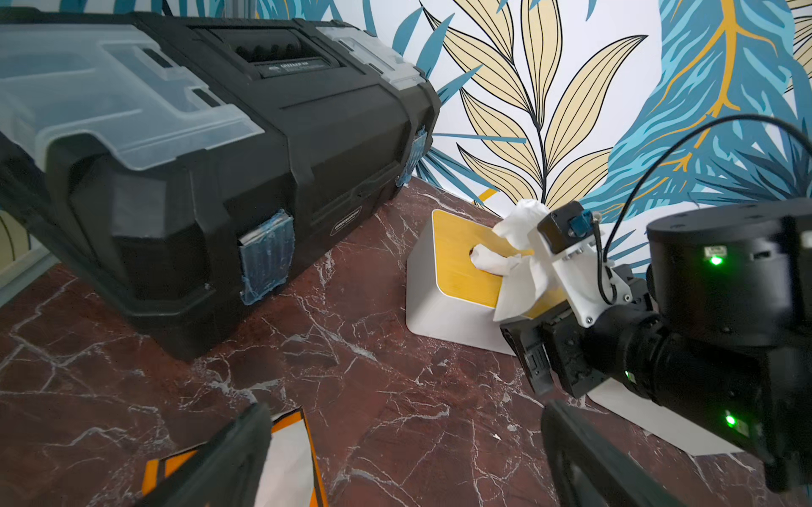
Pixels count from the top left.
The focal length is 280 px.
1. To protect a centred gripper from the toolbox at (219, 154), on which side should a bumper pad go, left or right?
left
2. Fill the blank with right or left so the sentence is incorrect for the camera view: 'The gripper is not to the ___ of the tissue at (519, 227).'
left
